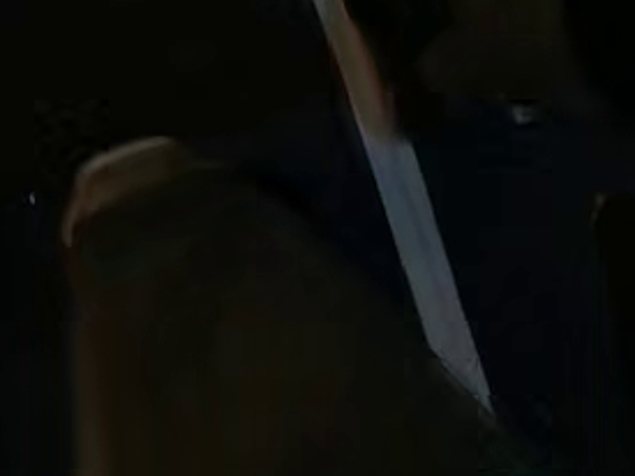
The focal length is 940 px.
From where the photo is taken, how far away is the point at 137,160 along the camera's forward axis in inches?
15.05

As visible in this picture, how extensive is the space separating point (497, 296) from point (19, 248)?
594 mm

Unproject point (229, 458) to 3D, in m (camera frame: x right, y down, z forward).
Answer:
(-0.012, 0.030, 0.133)

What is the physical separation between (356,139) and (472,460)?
0.511 metres

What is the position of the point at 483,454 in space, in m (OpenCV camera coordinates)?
(0.022, 0.028, 0.127)

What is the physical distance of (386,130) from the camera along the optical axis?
2.045ft

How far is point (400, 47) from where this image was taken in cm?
62.0

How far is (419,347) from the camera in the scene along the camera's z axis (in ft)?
0.494

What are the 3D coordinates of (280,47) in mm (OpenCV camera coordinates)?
(-23, -124, 598)

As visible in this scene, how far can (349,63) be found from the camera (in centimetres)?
61.6

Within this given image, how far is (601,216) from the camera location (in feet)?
0.358

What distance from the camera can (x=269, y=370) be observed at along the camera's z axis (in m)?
0.147

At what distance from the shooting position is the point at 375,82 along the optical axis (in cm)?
62.4

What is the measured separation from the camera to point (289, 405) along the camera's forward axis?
139 mm
